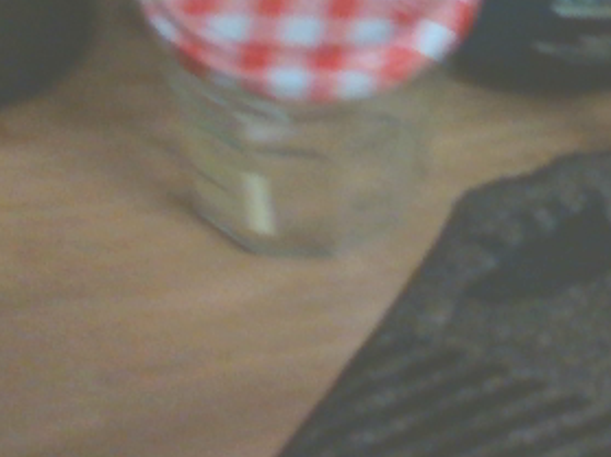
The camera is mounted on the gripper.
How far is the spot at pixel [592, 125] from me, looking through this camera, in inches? 16.7 in from the camera.
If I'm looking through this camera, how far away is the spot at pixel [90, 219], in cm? Looks like 40.7 cm.
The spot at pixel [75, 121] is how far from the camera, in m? It's about 0.428 m away.
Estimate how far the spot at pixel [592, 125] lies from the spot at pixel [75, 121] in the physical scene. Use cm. The distance is about 16.4 cm.
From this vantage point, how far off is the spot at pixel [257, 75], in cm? About 31.0 cm from the camera.
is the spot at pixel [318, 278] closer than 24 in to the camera yes
